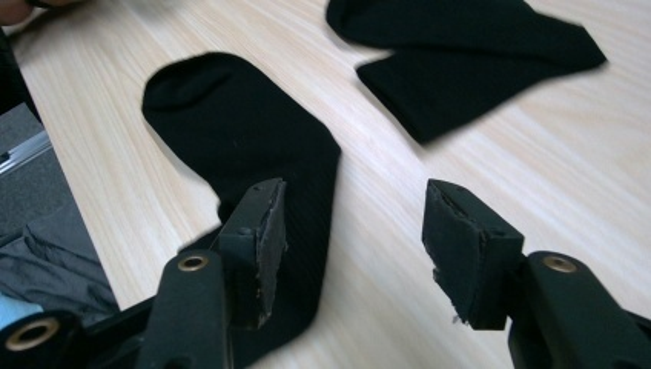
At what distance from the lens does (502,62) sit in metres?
0.209

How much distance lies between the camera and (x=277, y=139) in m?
0.207

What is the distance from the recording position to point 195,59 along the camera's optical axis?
245 mm

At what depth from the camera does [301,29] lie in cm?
25.5

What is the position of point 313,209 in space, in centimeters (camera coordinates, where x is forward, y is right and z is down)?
(18.0, -0.6, 1.4)

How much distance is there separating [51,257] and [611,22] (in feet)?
1.416

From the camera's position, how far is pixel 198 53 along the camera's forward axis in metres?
0.261

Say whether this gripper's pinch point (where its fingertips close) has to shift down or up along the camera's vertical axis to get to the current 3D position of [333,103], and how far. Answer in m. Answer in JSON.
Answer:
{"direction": "up", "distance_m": 0.058}

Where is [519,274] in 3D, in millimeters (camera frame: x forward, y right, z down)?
(70, 41, 19)

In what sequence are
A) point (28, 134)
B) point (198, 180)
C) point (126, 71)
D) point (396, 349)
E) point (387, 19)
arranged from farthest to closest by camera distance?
point (28, 134) → point (126, 71) → point (387, 19) → point (198, 180) → point (396, 349)

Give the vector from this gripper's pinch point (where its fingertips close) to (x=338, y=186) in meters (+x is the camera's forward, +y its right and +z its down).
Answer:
(0.075, -0.001, -0.005)

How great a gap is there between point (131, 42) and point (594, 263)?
354 mm

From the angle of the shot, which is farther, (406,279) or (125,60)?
(125,60)

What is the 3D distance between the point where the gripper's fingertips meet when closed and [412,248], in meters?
0.069

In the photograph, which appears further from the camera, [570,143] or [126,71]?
[126,71]

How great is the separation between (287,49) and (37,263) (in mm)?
253

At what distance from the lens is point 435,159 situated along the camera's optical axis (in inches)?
7.35

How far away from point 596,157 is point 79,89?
0.356 meters

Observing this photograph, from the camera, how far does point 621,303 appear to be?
142mm

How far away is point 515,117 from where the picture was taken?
0.626ft

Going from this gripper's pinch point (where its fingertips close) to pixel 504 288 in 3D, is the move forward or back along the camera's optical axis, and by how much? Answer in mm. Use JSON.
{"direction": "back", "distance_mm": 40}

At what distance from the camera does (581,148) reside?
17.6cm

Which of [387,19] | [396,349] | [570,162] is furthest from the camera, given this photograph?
[387,19]

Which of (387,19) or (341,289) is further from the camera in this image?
(387,19)

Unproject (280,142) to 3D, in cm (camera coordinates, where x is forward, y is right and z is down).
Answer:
(20.6, -2.8, -2.6)

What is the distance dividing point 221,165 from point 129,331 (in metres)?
0.147

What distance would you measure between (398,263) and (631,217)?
0.111 metres
